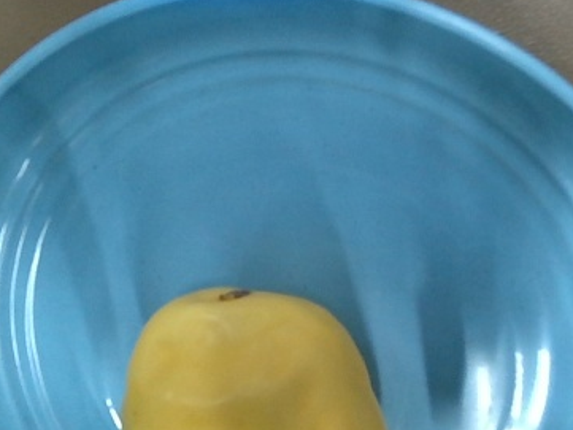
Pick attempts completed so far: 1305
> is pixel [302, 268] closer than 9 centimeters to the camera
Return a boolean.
False
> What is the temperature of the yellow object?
Its temperature cannot be determined from a photograph.
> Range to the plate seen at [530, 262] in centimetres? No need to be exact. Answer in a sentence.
It's roughly 14 centimeters from the lens.
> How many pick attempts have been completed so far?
1305 pick attempts.
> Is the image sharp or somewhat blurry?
Somewhat blurry.
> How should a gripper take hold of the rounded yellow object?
It should close gently around the sides, using only enough force to prevent slipping.
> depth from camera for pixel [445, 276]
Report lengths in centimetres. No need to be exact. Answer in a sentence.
I'd estimate 15 centimeters.
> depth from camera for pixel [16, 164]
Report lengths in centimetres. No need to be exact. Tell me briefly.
15 centimeters or so.
